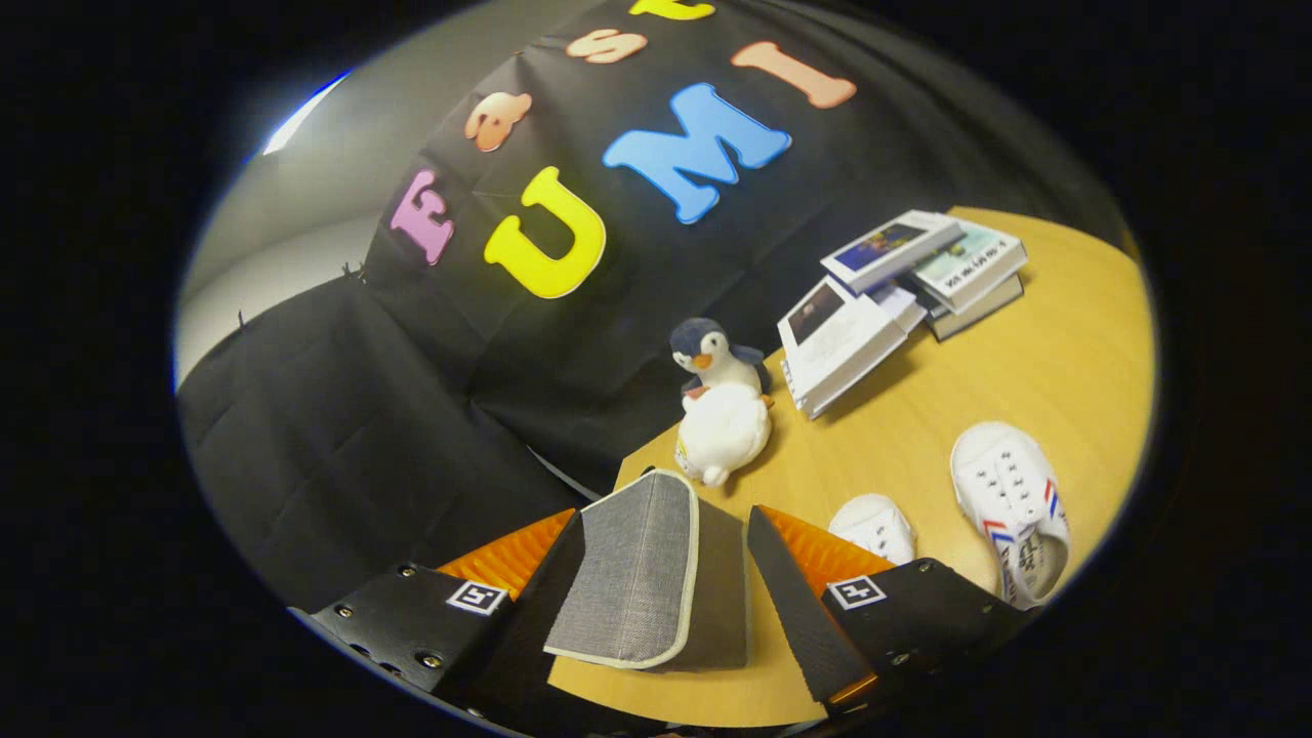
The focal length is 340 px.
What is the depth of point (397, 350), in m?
0.83
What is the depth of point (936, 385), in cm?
31.1
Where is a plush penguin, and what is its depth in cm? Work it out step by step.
Pixel: (722, 362)
Endpoints: (673, 355), (762, 364)
Size in pixels = √((762 − 673)² + (364 − 355)²) = 89 px
Actual size ≈ 16.3 cm
Depth = focal length × actual size ÷ size in pixels = 340 × 16.3 ÷ 89 = 62.3 cm
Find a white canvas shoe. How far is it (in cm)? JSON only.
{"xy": [867, 524], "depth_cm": 22.6}
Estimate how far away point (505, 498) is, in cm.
88.9
